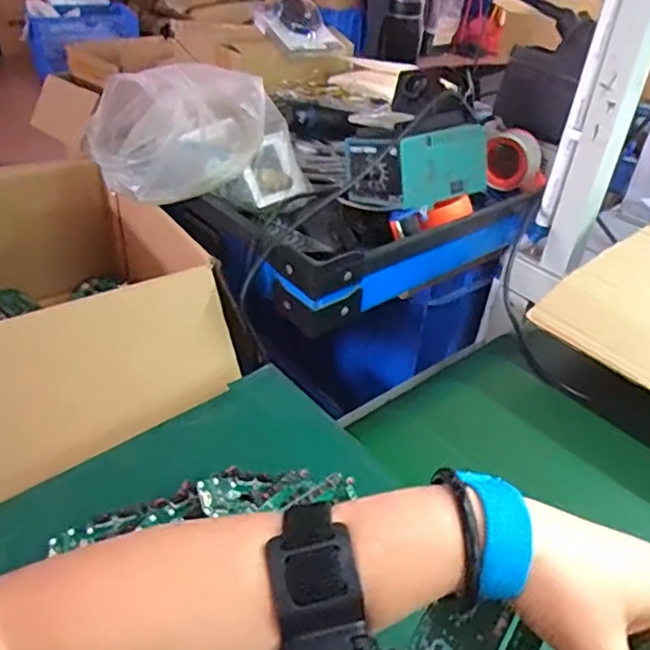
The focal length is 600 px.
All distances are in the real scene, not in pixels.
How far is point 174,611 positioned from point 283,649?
4.8 cm

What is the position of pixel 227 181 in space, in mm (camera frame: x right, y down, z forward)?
(-124, -183, 759)

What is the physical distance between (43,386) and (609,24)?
0.698 m

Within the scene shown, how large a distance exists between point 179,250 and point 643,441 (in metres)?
0.711

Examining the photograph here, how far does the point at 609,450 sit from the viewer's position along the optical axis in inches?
23.43

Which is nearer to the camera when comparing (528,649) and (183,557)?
(183,557)

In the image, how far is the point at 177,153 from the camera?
0.752 metres

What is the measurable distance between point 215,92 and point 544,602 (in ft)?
2.379

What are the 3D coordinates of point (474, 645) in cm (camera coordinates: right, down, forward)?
(8.3, 17.7, 33.1)

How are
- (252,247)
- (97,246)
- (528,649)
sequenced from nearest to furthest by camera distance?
(528,649) → (252,247) → (97,246)

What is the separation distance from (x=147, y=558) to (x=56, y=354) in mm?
376

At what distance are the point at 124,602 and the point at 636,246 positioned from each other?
65.1 cm

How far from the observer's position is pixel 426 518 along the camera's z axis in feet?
0.848

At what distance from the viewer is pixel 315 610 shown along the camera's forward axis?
0.791ft

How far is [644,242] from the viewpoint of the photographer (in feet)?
2.242

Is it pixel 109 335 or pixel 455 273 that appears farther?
pixel 455 273

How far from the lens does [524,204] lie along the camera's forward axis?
31.92 inches

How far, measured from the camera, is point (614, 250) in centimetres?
67.7

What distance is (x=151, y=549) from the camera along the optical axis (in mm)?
246

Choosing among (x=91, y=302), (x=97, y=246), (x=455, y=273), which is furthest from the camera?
(x=97, y=246)

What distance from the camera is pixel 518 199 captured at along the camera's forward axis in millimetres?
807

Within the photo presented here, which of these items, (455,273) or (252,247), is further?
(455,273)

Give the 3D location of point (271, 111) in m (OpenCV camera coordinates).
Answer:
(-0.072, -0.286, 0.800)
